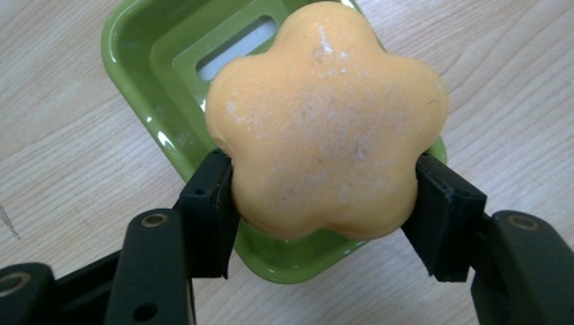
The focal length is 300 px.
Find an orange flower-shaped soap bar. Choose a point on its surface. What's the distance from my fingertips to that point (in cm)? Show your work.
Where the fingertips would meet: pixel (313, 167), depth ≈ 11.2 cm
Orange flower-shaped soap bar: pixel (328, 109), depth ≈ 7.3 cm
Forward = object depth - fingertip depth = 7.3 - 11.2 = -3.9 cm
Right of the fingertips ≈ 0.0 cm
Down from the fingertips ≈ -1.5 cm
Distance = sqrt(forward^2 + right^2 + down^2) = sqrt((-3.9)^2 + 0.0^2 + (-1.5)^2) = 4.2 cm
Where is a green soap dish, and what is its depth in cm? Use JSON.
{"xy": [168, 38], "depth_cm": 13.0}
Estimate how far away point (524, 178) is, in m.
0.147
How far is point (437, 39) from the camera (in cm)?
13.9
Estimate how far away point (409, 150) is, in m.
0.077
